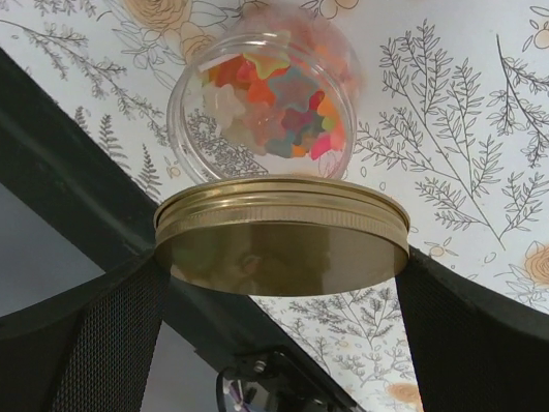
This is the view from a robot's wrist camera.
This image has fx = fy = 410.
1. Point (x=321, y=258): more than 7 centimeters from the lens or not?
yep
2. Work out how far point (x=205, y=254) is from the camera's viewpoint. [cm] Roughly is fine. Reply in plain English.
Maybe 12 centimeters.
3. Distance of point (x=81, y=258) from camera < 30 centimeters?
nope
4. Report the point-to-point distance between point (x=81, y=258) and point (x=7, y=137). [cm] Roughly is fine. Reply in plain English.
The distance is about 13 centimeters.
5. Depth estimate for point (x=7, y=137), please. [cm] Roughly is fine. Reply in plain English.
It's 31 centimeters away.
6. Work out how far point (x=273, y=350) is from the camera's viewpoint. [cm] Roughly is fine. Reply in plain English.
Its depth is about 42 centimeters.
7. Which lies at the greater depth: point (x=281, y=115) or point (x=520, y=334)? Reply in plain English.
Point (x=281, y=115).
